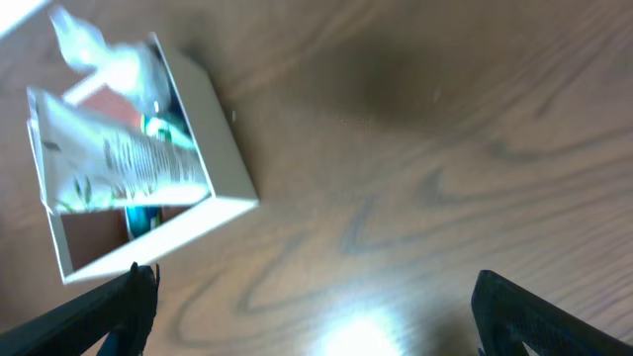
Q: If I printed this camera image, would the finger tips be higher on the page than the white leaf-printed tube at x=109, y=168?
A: No.
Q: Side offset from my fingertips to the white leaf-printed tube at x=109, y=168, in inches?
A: In the left-right direction, the white leaf-printed tube at x=109, y=168 is displaced from the claw by 5.5 inches left.
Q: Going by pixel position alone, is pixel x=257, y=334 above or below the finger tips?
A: In the picture, pixel x=257, y=334 is below the finger tips.
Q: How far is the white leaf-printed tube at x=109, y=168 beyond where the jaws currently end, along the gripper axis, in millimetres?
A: The axial distance from the jaws to the white leaf-printed tube at x=109, y=168 is 126 millimetres.
